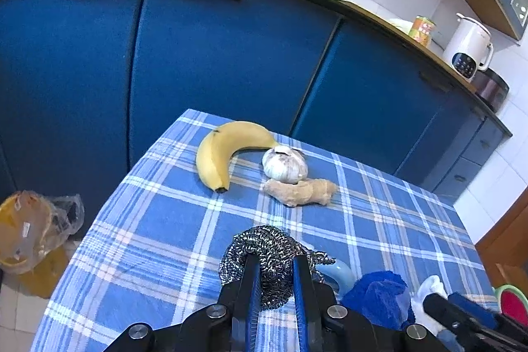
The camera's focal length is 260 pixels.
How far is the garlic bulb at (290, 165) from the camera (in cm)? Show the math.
Actual size ≈ 5.6 cm
Edges: (262, 158), (308, 170)
Size in pixels = √((308 − 262)² + (170 − 158)²) = 48 px
Depth = focal length × actual size ÷ size in pixels = 260 × 5.6 ÷ 48 = 30.3 cm
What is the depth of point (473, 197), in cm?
119.1
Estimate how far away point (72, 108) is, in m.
0.373
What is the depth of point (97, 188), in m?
0.526
